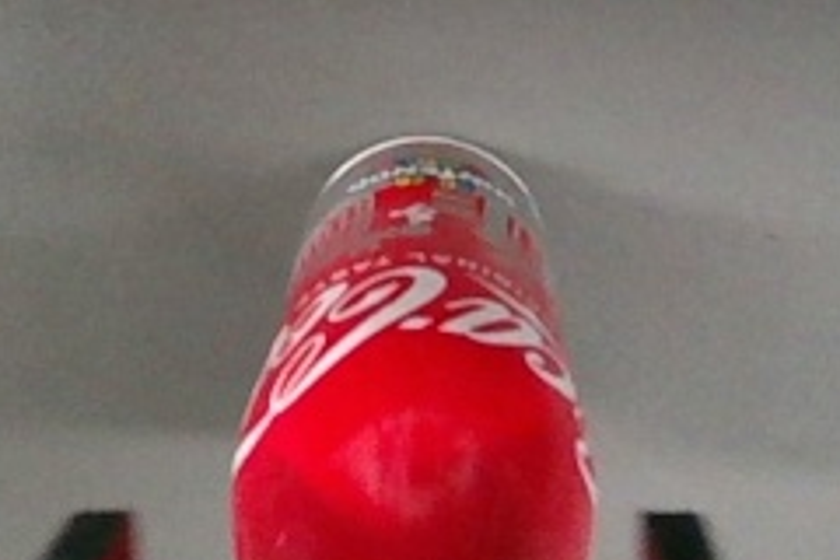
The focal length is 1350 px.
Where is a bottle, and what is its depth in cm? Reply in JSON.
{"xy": [411, 456], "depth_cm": 16.4}
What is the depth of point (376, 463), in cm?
16.4
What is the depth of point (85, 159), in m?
0.288
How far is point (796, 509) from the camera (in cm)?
30.8
